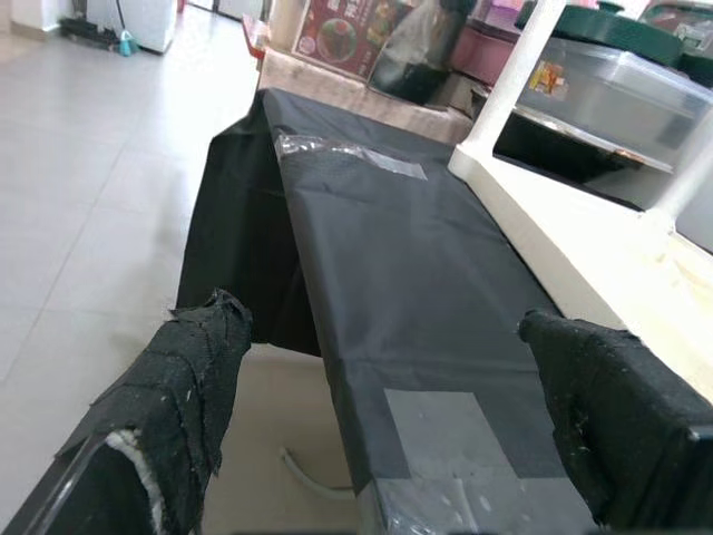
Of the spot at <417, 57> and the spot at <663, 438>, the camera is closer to the spot at <663, 438>.
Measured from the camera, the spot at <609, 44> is 0.785 metres away.
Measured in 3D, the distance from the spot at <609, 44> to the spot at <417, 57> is 0.401 metres.
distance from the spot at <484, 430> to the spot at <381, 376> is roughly 0.057 metres
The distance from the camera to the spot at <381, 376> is 0.233 metres.
